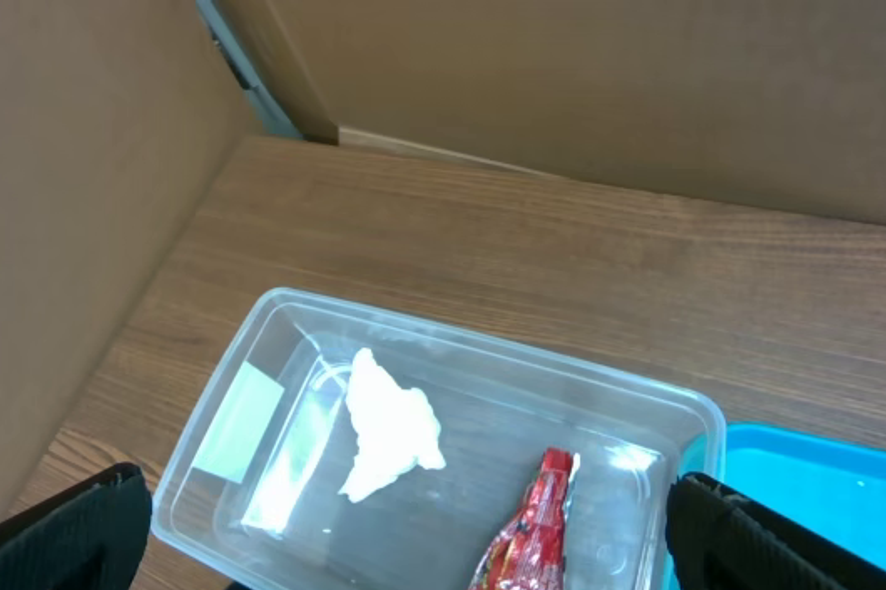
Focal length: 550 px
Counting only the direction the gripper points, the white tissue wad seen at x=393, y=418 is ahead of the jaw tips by 0.246m.
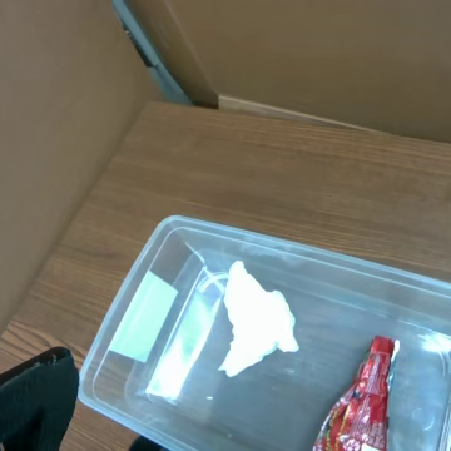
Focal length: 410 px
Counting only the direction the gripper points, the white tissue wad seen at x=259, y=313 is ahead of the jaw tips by 0.246m.
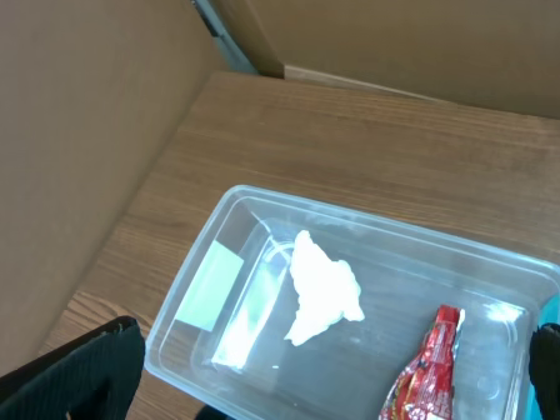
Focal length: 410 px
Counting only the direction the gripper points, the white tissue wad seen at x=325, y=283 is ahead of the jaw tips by 0.246m.
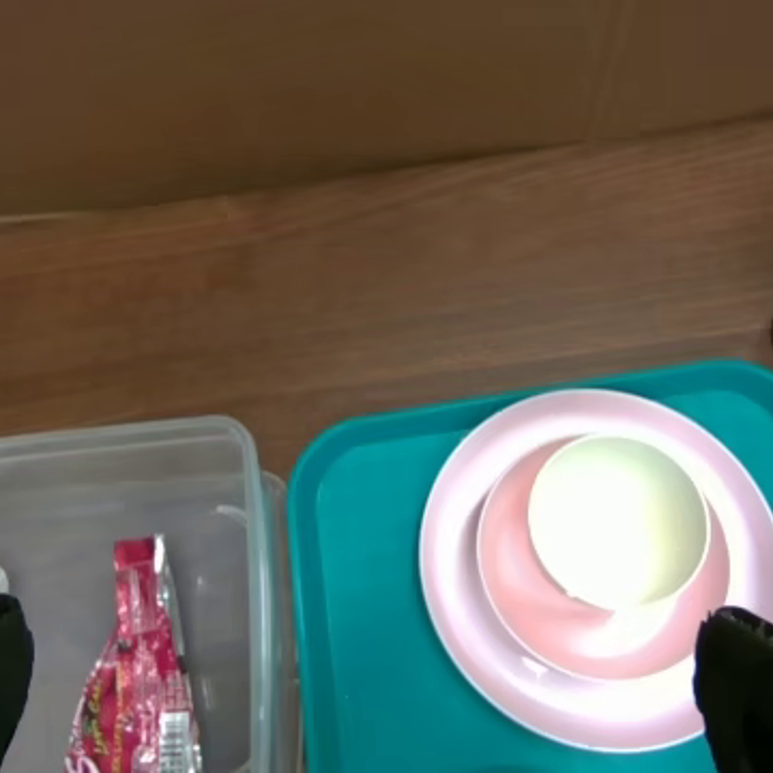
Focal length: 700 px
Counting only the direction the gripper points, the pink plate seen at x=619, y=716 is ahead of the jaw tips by 0.162m.
